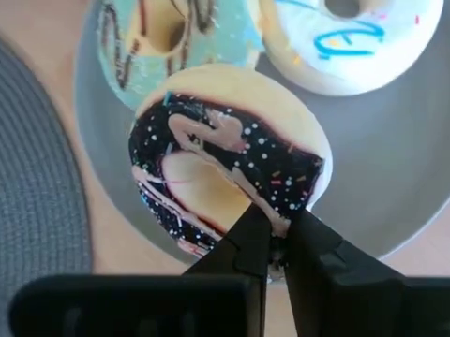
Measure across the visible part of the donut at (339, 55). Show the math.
True span ~ 6.8 cm
Opposite edges: (266, 48), (425, 48)
Apparent span = 425 - 266 = 159 px
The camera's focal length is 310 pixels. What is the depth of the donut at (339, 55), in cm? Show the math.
Distance = focal length * true span / apparent span = 310 * 6.8 / 159 = 13.3 cm
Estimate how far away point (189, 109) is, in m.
0.09
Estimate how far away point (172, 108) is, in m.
0.09
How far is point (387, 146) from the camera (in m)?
0.15
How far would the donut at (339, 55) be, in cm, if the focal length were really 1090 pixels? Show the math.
Distance = focal length * true span / apparent span = 1090 * 6.8 / 159 = 46.6 cm
